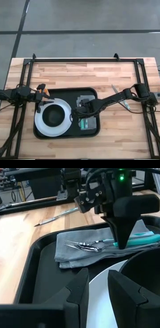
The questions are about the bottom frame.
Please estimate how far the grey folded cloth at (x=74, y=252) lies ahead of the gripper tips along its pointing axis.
Roughly 20.1 centimetres.

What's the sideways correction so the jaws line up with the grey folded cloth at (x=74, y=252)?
Left by 3.4 centimetres.

